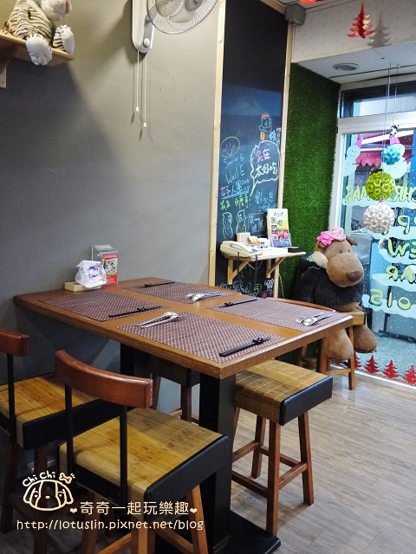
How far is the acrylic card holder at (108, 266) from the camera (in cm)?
216.1
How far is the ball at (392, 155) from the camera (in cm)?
324.0
